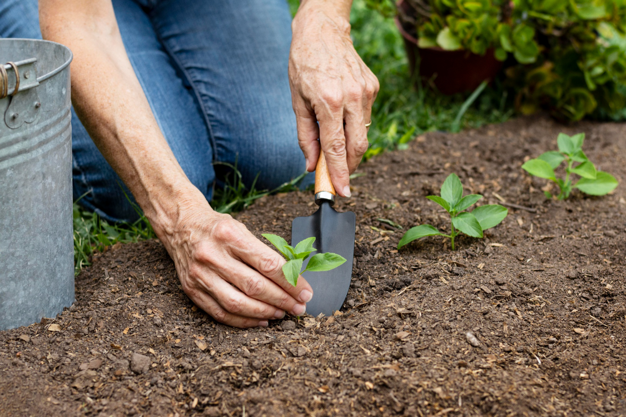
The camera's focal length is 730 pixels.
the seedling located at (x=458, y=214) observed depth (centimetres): 83.2
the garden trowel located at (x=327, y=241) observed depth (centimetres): 79.6
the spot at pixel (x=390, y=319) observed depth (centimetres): 71.5
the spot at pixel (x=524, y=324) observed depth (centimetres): 71.2
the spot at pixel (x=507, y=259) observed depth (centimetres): 80.8
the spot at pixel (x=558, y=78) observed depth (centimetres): 121.4
